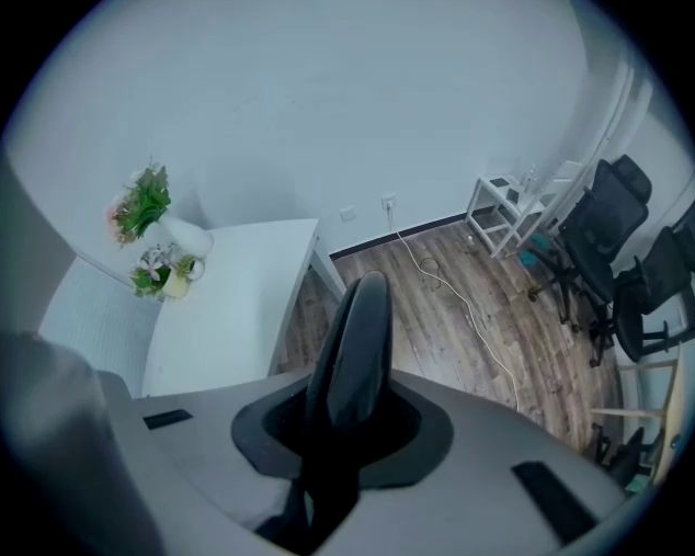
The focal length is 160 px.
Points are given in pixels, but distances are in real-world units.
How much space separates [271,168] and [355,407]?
86.0cm

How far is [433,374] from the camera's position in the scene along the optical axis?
82.9 cm

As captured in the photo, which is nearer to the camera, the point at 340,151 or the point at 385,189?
the point at 340,151

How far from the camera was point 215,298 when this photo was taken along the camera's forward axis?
38.4cm

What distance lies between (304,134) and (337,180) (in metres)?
0.275

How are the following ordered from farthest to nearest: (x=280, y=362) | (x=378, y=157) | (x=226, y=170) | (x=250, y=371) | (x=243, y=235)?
1. (x=280, y=362)
2. (x=378, y=157)
3. (x=226, y=170)
4. (x=243, y=235)
5. (x=250, y=371)

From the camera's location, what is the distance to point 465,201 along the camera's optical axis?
3.558 ft

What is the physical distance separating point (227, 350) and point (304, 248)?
299 millimetres

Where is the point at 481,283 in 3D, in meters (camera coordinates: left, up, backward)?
(-0.972, -0.033, -1.001)

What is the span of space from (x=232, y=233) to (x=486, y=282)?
1.509m

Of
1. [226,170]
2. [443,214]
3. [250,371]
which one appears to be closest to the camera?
[250,371]

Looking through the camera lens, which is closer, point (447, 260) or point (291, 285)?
point (291, 285)

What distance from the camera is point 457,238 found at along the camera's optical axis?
1198mm

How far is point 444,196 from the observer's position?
1.012 meters

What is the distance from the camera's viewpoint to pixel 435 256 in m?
1.167

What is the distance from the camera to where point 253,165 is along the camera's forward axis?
1.923 feet

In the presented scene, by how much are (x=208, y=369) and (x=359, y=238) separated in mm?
1113

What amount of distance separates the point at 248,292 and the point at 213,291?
15.1 cm

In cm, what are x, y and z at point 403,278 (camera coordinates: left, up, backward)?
(-40.2, 0.1, -114.1)

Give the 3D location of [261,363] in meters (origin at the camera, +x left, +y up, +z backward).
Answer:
(0.169, -0.166, -0.279)

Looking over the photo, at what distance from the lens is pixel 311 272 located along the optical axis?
4.310 ft

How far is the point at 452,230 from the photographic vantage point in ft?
4.066

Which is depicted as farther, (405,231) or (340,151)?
(405,231)
